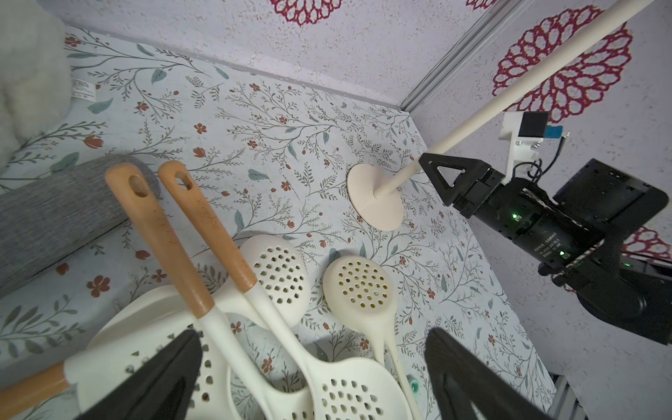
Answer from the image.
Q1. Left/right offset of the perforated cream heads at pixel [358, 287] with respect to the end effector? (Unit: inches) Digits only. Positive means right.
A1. +1.9

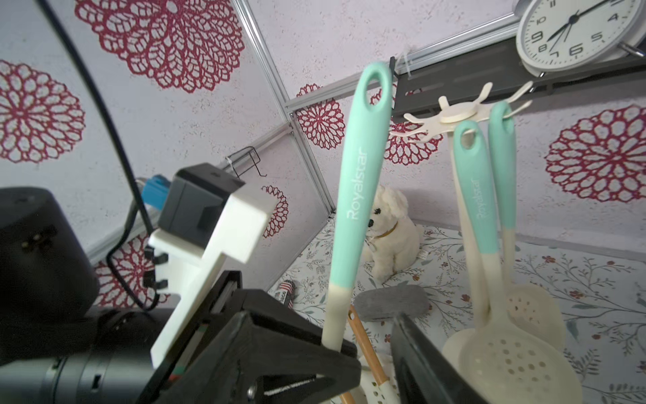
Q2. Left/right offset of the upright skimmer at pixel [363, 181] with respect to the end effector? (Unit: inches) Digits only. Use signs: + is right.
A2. +0.7

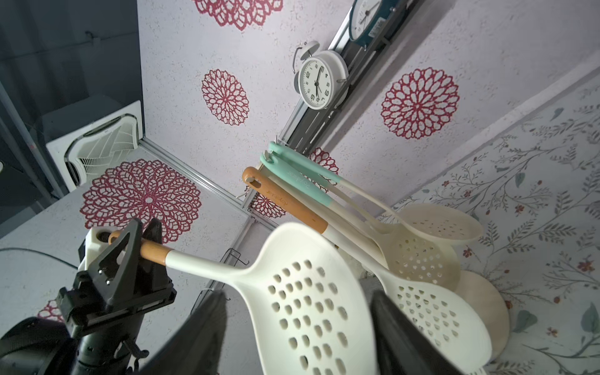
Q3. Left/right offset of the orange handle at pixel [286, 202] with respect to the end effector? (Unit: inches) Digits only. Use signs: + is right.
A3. -0.6

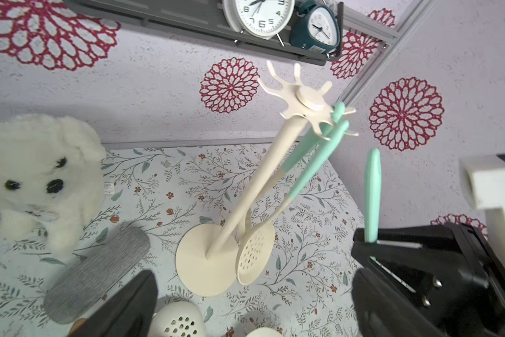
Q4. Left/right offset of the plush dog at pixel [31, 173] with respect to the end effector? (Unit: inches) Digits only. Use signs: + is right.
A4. -10.8

